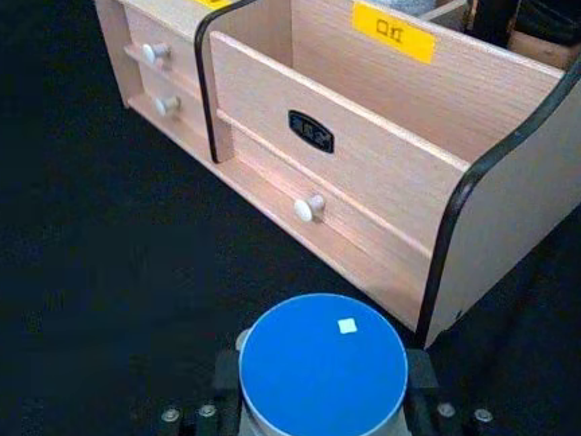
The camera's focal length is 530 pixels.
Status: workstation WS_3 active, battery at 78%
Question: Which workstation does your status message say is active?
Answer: The active workstation is WS_3.

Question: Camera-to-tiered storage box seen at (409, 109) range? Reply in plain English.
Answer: Somewhere near 264 mm.

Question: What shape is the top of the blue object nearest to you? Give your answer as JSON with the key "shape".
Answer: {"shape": "round"}

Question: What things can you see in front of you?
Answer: I can see a wooden desk organizer with small drawers and yellow labels, a round blue-topped object, and a black cloth surface.

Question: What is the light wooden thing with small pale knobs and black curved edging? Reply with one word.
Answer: Organizer

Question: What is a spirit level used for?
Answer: Checking whether a surface is level

